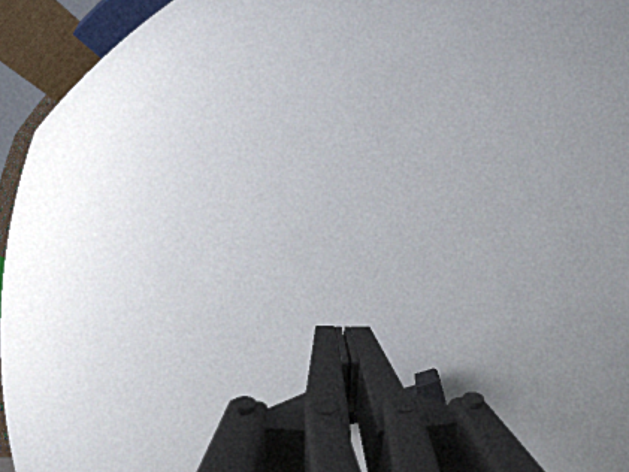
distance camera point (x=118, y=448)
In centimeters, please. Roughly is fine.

Depth: 19 centimeters.

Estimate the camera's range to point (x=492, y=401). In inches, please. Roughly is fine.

It's 5 inches away.

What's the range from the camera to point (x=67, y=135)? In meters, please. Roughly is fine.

Its depth is about 0.40 meters.

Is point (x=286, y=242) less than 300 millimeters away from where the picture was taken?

Yes.

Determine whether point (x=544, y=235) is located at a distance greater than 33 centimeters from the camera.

No.

